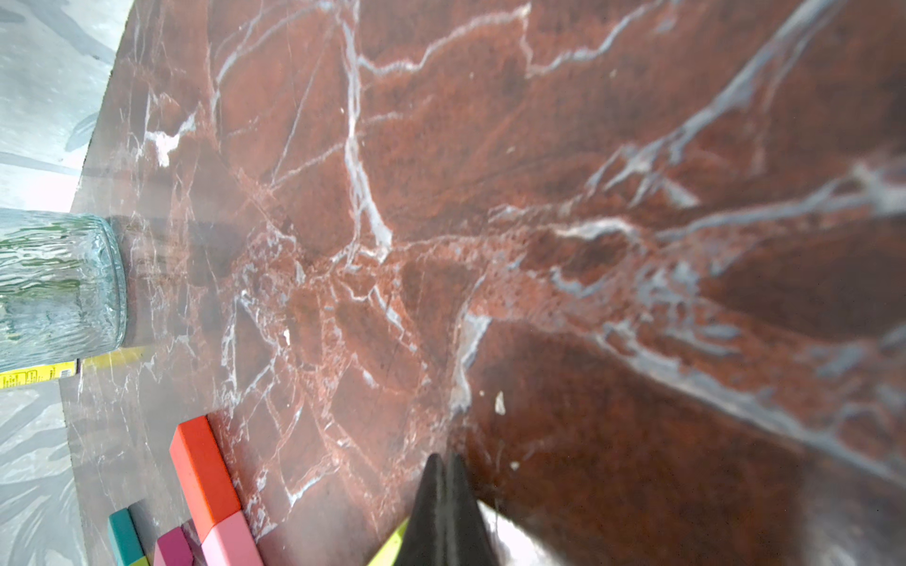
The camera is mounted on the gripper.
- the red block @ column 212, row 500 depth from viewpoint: 0.18 metres.
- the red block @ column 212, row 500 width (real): 0.03 metres.
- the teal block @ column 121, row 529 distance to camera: 0.33 metres.
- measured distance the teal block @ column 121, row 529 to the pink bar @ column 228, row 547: 0.29 metres.
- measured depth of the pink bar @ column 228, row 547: 0.17 metres.
